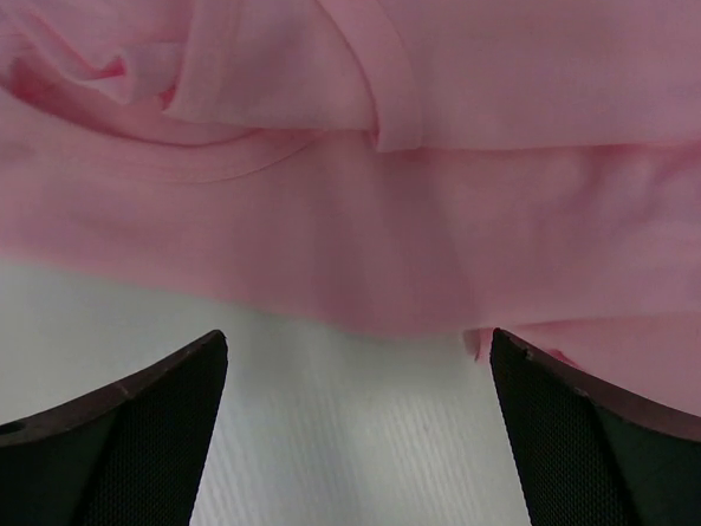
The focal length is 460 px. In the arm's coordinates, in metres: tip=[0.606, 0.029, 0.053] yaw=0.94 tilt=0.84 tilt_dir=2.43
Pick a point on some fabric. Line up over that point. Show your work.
Fabric: at (394, 163)
Where the gripper would land: (348, 326)
Gap right in the image ≈ 0.018 m
Gap up in the image ≈ 0.064 m
Image right, in the arm's axes = (cos(yaw), sin(yaw)) = (cos(0.94), sin(0.94)) = (0.590, 0.808)
Image up, in the arm's axes = (-sin(yaw), cos(yaw)) = (-0.808, 0.590)
Move = gap right × image right + gap up × image up = 0.018 × (0.590, 0.808) + 0.064 × (-0.808, 0.590) = (-0.041, 0.052) m
Target = tip + move = (0.606, 0.029) + (-0.041, 0.052) = (0.565, 0.081) m
Distance to move = √((-0.041)² + 0.052²) = 0.066 m
Already lined up (within 0.02 m)? 0.066 ≥ 0.02, so no
